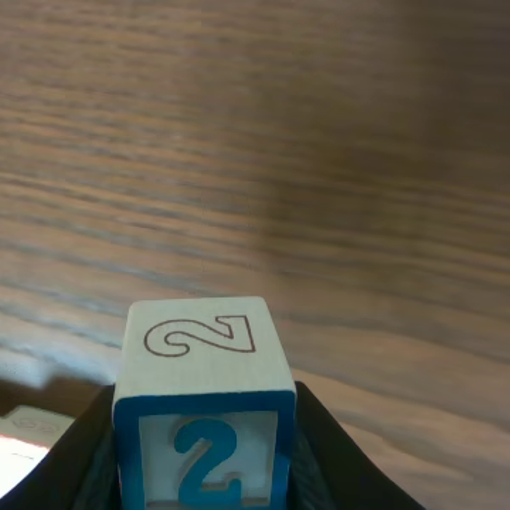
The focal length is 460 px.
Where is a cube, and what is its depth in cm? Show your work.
Position in the image: (206, 388)
Edges: (113, 404), (295, 402)
Size in the image = √((295 - 113)² + (404 - 402)²) = 182 px
Actual size ≈ 2.9 cm
Depth = focal length × actual size / size in the image = 460 × 2.9 / 182 = 7.3 cm
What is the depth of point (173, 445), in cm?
7.7
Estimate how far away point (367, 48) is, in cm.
18.4
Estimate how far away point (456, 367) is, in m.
0.180
